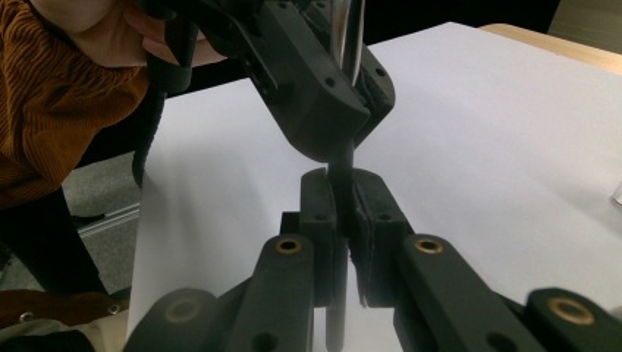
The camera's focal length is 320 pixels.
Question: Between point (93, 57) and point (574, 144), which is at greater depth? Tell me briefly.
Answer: Of point (93, 57) and point (574, 144), the camera is farther from point (574, 144).

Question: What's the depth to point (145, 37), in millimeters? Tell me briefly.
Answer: Point (145, 37) is at a depth of 168 mm.

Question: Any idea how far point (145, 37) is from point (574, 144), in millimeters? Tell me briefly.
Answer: Point (145, 37) and point (574, 144) sit about 328 mm from each other.

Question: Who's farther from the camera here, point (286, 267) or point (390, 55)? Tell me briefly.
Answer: Ranking point (286, 267) and point (390, 55) by depth, the farther comes out as point (390, 55).

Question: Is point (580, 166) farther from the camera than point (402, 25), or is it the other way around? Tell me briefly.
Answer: Looking at point (580, 166) and point (402, 25), the one further back is point (402, 25).

